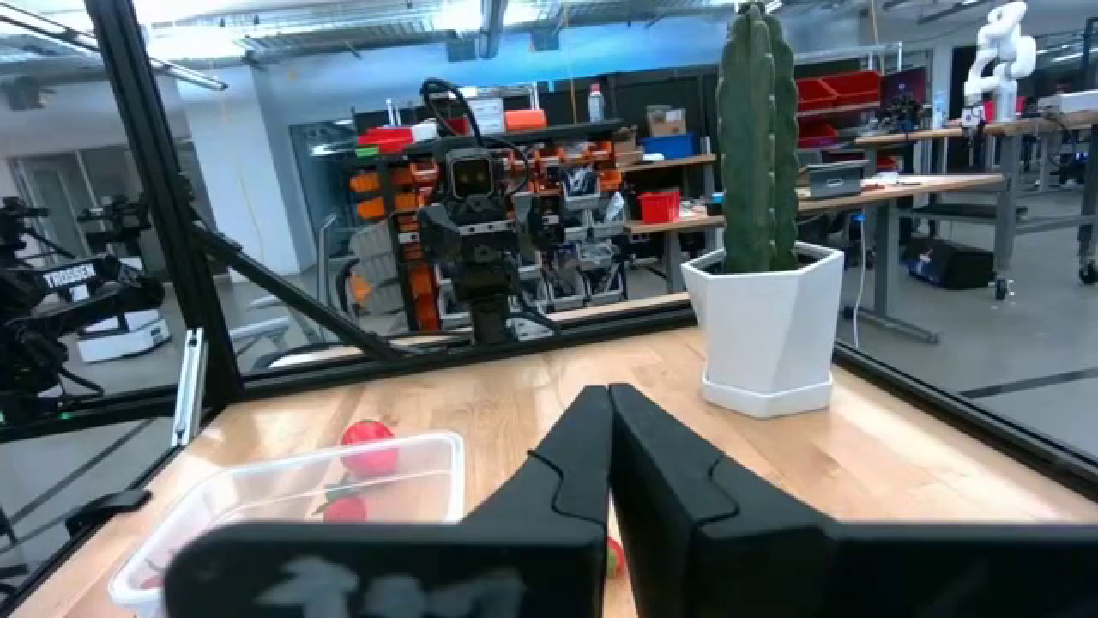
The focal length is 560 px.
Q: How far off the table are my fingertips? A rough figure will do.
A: roughly 208 millimetres
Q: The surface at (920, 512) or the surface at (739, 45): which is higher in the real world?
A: the surface at (739, 45)
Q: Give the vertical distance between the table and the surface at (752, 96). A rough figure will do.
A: roughly 280 millimetres
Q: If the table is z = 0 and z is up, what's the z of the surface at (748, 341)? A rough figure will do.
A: roughly 73 millimetres
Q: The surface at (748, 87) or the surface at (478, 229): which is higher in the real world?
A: the surface at (748, 87)
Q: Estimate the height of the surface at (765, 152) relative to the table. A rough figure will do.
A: roughly 234 millimetres
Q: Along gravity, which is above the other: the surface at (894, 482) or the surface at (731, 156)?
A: the surface at (731, 156)
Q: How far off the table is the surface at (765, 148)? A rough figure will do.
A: roughly 237 millimetres
